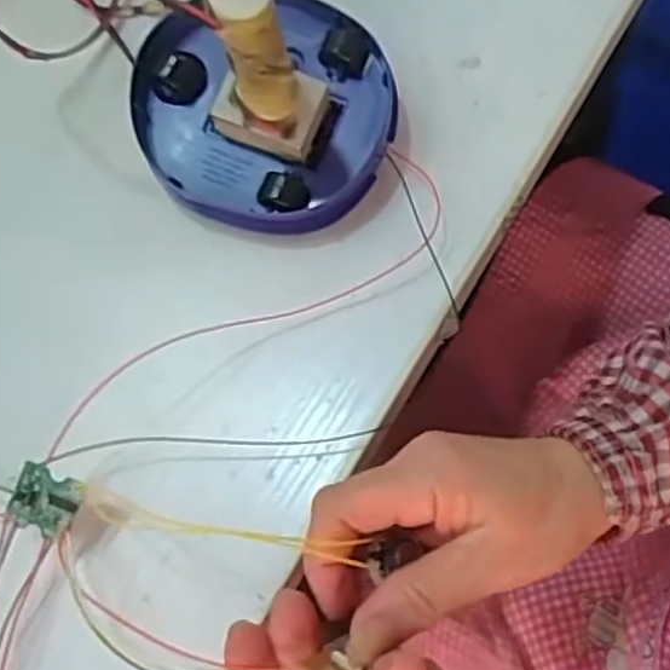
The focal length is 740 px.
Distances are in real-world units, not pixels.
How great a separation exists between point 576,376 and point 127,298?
0.29 m

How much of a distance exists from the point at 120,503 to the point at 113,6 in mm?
245

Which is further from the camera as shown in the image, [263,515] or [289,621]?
[263,515]

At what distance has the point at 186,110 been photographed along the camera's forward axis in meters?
0.36

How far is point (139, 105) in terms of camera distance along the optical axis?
362 millimetres

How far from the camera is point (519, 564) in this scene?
247mm

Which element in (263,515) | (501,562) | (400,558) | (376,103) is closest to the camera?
(501,562)

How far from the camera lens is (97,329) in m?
0.36

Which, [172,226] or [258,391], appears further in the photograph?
[172,226]

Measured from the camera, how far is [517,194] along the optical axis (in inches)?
13.65

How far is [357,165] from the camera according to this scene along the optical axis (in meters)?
0.34

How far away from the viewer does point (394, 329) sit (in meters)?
0.33

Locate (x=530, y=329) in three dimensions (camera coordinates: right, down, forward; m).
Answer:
(0.151, -0.002, 0.548)

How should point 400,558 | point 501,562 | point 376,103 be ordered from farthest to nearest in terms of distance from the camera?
point 376,103 → point 400,558 → point 501,562

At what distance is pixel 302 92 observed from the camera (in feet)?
1.12

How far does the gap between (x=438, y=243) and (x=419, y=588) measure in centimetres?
15.9

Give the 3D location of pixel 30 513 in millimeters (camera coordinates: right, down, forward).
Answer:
(-110, 70, 304)

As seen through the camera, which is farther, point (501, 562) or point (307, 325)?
point (307, 325)

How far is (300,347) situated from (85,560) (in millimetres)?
120

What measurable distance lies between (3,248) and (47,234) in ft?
0.07

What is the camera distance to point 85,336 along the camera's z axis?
35.6 cm

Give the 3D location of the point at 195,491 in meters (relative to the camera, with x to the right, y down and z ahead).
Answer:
(-0.054, 0.067, 0.322)

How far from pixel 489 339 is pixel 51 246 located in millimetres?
309
